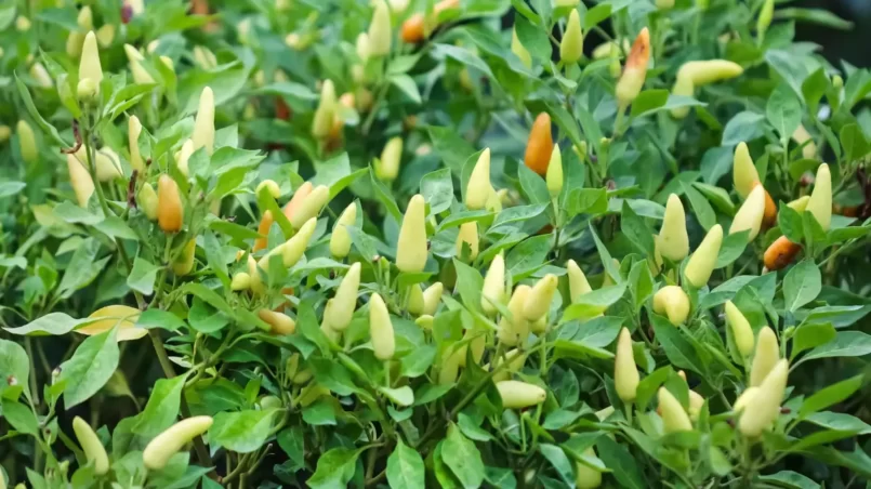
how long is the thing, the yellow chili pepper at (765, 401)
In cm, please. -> About 3.8 cm.
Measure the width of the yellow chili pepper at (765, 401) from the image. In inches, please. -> About 0.5 in.
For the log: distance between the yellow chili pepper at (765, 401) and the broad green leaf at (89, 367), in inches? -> About 13.0 in.
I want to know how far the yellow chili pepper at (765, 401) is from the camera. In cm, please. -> About 69.6 cm.
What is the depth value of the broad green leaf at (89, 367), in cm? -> About 76.7 cm.
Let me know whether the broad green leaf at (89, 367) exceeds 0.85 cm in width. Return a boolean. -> True
